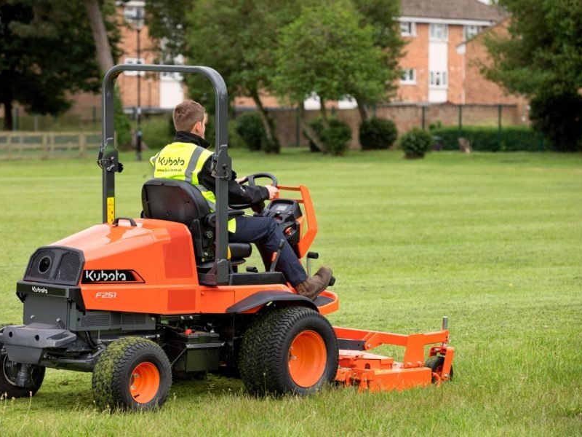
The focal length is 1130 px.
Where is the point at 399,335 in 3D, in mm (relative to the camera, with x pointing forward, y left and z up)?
(8588, -821, -887)

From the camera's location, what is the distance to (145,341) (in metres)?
7.46

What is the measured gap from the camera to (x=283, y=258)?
27.5 ft

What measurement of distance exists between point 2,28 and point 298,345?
65.9 m

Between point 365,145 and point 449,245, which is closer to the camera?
point 449,245

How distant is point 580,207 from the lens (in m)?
26.9

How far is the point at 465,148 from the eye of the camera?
213 feet

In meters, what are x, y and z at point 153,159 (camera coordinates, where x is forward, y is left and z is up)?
(8.32, 1.01, 0.43)

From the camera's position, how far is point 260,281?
323 inches

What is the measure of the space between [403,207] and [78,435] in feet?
67.4

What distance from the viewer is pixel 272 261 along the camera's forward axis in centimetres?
841

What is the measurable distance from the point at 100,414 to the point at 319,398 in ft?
5.05

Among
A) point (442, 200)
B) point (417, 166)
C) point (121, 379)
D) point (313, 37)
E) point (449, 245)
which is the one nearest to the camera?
point (121, 379)

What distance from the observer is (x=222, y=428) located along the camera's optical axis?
696 centimetres

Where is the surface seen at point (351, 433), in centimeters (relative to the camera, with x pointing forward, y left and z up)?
(682, -37, -130)

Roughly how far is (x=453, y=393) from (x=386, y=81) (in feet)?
203

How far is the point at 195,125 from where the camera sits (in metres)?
8.13

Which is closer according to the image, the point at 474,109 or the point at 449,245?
the point at 449,245

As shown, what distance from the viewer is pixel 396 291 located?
14.1 metres

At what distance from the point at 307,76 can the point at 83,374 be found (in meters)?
48.9

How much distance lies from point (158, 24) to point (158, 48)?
2283mm

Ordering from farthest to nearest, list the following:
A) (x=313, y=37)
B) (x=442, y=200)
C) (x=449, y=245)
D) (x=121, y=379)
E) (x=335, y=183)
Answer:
(x=313, y=37) > (x=335, y=183) > (x=442, y=200) > (x=449, y=245) > (x=121, y=379)

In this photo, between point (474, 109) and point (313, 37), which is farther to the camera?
point (474, 109)
